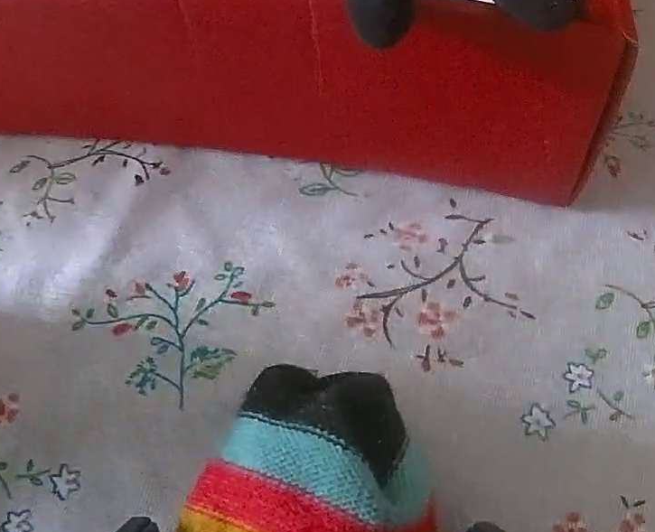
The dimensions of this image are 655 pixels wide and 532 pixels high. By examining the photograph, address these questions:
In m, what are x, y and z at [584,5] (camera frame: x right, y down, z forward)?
(0.076, -0.080, 0.182)

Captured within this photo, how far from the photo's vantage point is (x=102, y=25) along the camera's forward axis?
0.599 ft

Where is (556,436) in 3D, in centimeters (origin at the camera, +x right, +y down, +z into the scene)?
(6.2, 4.4, 16.9)

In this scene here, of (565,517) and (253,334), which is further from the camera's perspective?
(253,334)

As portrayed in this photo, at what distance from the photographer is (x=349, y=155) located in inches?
8.37

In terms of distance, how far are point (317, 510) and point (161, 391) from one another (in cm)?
7.7

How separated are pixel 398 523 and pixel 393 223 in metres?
0.106

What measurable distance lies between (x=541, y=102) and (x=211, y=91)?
0.315 ft

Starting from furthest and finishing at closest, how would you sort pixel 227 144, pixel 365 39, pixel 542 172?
pixel 227 144 > pixel 542 172 > pixel 365 39

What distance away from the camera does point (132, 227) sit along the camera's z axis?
0.689 ft

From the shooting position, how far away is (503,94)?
0.174 m

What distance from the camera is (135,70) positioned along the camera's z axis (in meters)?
0.198

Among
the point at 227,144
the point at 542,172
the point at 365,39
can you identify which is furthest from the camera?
the point at 227,144

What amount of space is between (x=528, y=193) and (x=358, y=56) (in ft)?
0.229

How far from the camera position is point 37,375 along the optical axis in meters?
0.183

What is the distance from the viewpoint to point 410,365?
18.2cm

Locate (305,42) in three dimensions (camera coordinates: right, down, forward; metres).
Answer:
(-0.005, -0.061, 0.176)

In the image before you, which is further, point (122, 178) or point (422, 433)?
point (122, 178)

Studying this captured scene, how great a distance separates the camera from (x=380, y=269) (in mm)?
198

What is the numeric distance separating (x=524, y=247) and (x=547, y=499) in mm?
77

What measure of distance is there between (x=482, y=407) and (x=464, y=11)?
10.2 centimetres

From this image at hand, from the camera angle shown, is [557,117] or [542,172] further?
[542,172]

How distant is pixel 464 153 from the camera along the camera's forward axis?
198mm
